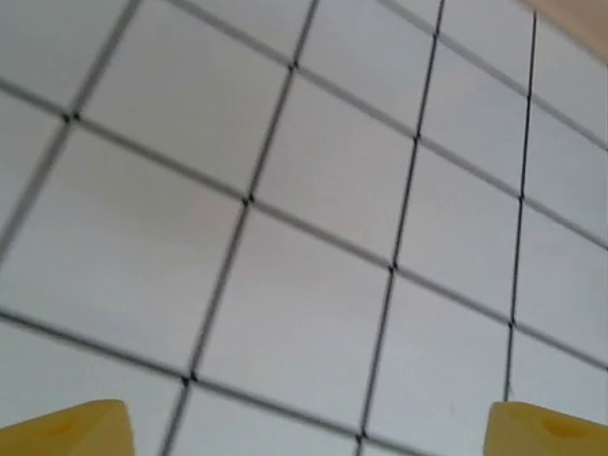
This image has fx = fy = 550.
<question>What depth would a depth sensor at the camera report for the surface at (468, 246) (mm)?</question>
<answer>approx. 370 millimetres</answer>
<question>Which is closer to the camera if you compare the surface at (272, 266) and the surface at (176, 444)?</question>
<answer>the surface at (176, 444)</answer>
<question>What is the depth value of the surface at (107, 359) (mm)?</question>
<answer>approx. 246 millimetres</answer>
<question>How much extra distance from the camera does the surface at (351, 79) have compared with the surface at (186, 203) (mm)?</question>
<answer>approx. 79 millimetres</answer>
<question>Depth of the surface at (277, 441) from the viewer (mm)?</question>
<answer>approx. 271 millimetres</answer>
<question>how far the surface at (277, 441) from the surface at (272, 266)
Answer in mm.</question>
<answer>approx. 89 millimetres</answer>
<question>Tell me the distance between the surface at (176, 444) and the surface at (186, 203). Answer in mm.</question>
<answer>approx. 117 millimetres</answer>
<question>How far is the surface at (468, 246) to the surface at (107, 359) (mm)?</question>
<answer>approx. 240 millimetres</answer>
